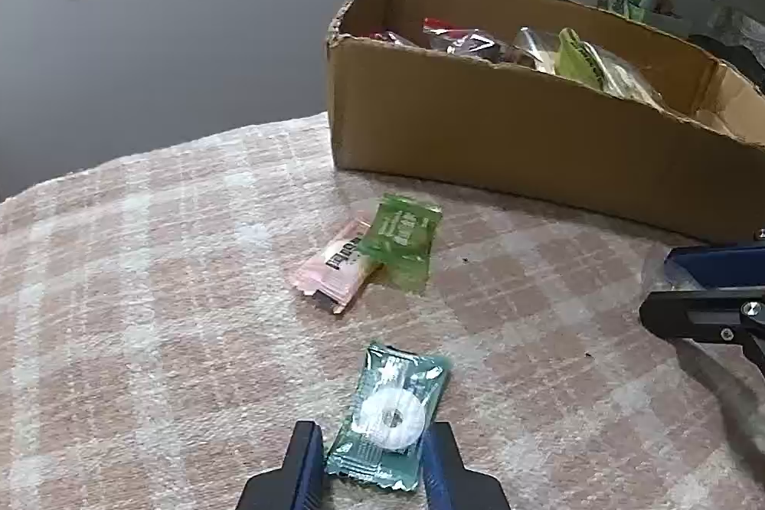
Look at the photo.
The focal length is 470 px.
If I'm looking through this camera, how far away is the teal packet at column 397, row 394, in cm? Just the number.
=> 13.3
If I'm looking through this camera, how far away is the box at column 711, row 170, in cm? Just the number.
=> 16.0
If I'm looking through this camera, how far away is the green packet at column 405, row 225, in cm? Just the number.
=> 17.5
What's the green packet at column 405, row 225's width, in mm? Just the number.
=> 24
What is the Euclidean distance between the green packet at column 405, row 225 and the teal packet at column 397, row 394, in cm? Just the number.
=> 7.0
